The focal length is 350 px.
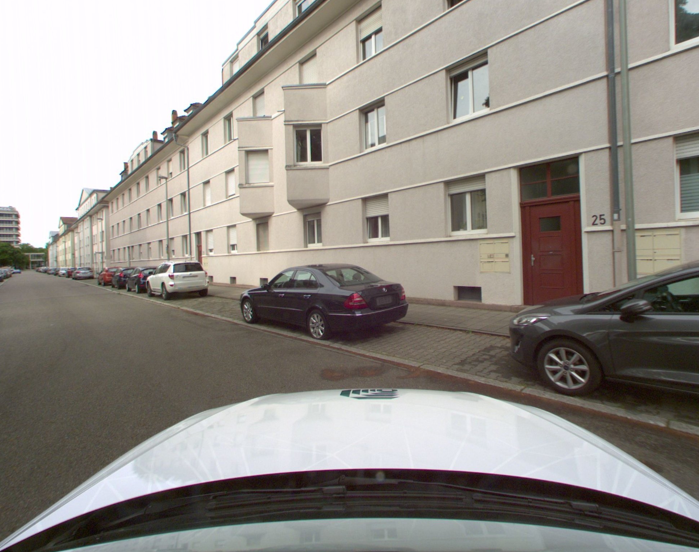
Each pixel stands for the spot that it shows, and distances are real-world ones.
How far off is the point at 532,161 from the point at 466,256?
2.68 meters

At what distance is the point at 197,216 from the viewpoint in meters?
22.8

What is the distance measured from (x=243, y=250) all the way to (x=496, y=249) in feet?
44.2

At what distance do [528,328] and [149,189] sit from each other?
3472 centimetres

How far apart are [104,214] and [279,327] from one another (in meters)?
55.4

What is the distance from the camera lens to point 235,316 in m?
10.4

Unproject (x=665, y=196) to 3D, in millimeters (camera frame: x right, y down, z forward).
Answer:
(5701, -1409, 6009)

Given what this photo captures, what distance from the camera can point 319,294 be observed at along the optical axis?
6948mm

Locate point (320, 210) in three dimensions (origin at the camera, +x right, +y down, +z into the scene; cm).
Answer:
(-110, -249, 1332)

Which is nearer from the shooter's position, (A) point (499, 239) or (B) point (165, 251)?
(A) point (499, 239)

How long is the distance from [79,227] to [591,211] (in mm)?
84181

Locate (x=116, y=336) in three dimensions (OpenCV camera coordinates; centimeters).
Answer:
(-520, 132, 818)

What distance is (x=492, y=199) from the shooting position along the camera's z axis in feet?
27.3

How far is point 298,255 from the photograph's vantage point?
48.1ft

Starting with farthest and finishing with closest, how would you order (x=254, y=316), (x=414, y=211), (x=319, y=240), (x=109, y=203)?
(x=109, y=203) → (x=319, y=240) → (x=414, y=211) → (x=254, y=316)

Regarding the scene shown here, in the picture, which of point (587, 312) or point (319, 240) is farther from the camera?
point (319, 240)

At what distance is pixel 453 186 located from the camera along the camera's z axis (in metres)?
9.25

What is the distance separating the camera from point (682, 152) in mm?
5900

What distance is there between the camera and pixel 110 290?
78.1ft

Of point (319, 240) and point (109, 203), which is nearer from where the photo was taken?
point (319, 240)

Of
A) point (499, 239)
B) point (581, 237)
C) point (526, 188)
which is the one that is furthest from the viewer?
point (499, 239)

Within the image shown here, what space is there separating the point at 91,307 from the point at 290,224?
8.38 m

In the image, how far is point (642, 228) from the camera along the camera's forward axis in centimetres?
630
